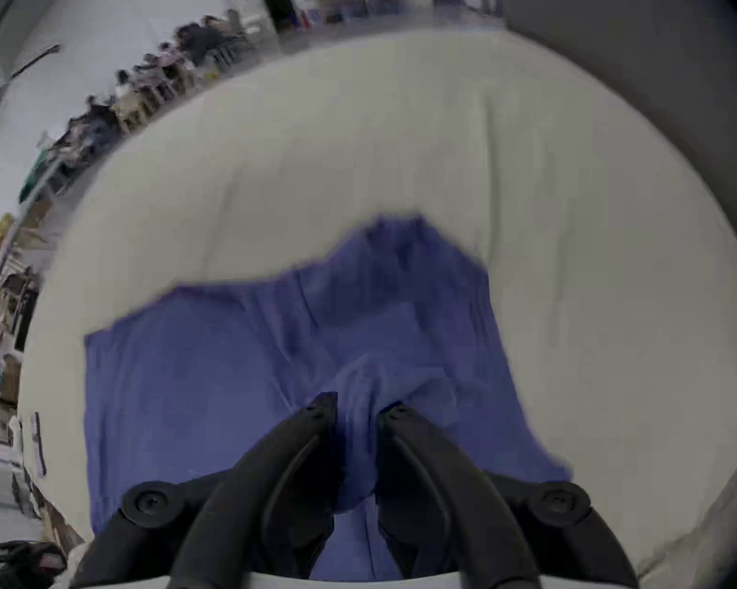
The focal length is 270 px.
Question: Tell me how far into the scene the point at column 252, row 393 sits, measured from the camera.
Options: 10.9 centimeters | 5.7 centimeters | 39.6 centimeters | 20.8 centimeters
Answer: 20.8 centimeters

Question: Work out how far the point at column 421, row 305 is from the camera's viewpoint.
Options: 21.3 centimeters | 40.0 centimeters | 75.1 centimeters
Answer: 21.3 centimeters

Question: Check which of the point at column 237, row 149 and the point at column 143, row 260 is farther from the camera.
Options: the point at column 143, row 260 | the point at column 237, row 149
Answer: the point at column 237, row 149

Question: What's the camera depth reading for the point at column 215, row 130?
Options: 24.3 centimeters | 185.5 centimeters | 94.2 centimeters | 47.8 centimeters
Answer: 47.8 centimeters

